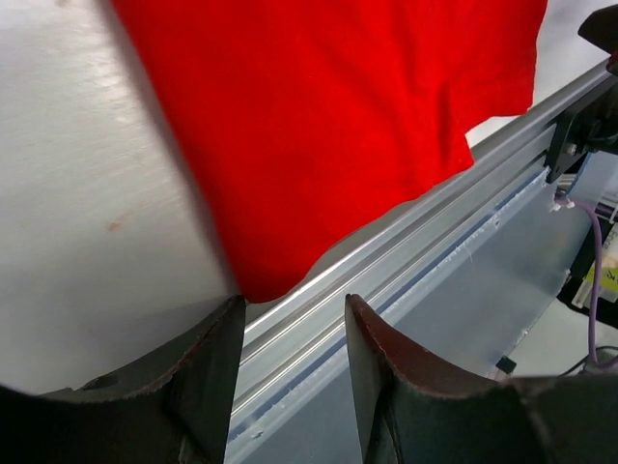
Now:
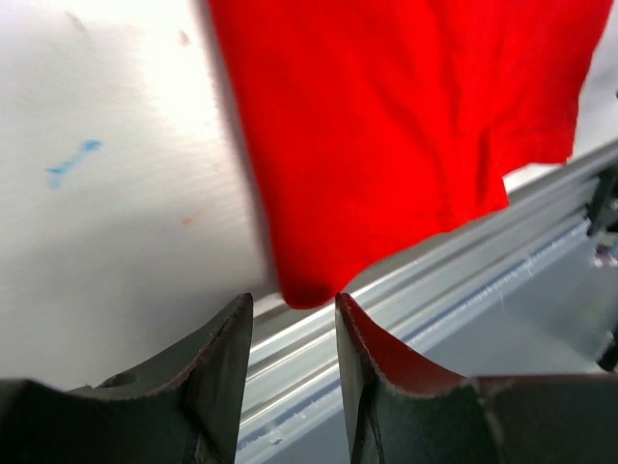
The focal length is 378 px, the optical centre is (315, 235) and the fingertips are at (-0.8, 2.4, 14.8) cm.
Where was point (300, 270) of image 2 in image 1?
[256, 262]
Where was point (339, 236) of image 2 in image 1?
[296, 220]
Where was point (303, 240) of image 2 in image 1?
[255, 229]
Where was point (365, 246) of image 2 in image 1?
[326, 226]
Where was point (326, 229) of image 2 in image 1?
[280, 214]
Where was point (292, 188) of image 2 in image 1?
[234, 174]
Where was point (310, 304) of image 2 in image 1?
[272, 296]
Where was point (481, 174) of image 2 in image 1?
[443, 135]
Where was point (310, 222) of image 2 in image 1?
[260, 209]
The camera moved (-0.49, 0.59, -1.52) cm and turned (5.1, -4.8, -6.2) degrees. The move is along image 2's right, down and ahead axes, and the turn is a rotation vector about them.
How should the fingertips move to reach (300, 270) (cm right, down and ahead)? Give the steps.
Match in image 1: (256, 262)
Lens distortion: small
With the camera's turn undone = (256, 262) rotated by (-5.1, 4.8, 6.2) degrees = (283, 291)
Shift in y = 291 − 270 = 21 px
Pixels from centre = 291 − 235 = 56 px
Depth = (focal length × move down − pixels from centre × move ahead) / shift = (378 × 0.59 − 56 × (-1.52)) / 21 = (223.02 − (-85.12)) / 21 = 308.14 / 21 = 14.7 cm
Right of the camera = (x − centre x) × depth / focal length = (300 − 315) × 14.7 / 378 = -0.6 cm
Down from the camera = (y − centre y) × depth / focal length = (270 − 235) × 14.7 / 378 = 1.4 cm
From the fingertips = (right, down, depth) − fingertips = (-0.6, 1.4, 14.7) − (-0.8, 2.4, 14.8) = (0.2, -1.0, -0.1) cm
Between the fingers? maybe
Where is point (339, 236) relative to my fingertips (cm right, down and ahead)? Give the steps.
Match in image 1: (296, 220)
Lens distortion: small
With the camera's turn undone = (296, 220) rotated by (-5.1, 4.8, 6.2) degrees = (328, 253)
Shift in y = 253 − 236 = 17 px
Pixels from centre = 253 − 235 = 18 px
Depth = (focal length × move down − pixels from centre × move ahead) / shift = (378 × 0.59 − 18 × (-1.52)) / 17 = (223.02 − (-27.36)) / 17 = 250.38 / 17 = 14.7 cm
Right of the camera = (x − centre x) × depth / focal length = (339 − 315) × 14.7 / 378 = 0.9 cm
Down from the camera = (y − centre y) × depth / focal length = (236 − 235) × 14.7 / 378 = 0.0 cm
From the fingertips = (right, down, depth) − fingertips = (0.9, 0.0, 14.7) − (-0.8, 2.4, 14.8) = (1.7, -2.4, -0.1) cm
Between the fingers? no
